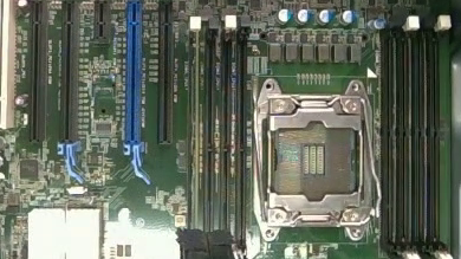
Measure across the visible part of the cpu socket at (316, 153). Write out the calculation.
Physical size ≈ 8.3 cm
Edges: (316, 95), (316, 225)
Apparent size = 225 - 95 = 130 px
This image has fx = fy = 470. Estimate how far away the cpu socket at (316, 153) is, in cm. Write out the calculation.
Depth = focal length · physical size / apparent size = 470 · 8.3 / 130 = 30.0 cm
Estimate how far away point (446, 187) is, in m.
0.300
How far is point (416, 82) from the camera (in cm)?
30.1
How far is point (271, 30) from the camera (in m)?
0.304
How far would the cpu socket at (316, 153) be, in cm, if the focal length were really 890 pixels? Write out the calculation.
Depth = focal length · physical size / apparent size = 890 · 8.3 / 130 = 56.8 cm
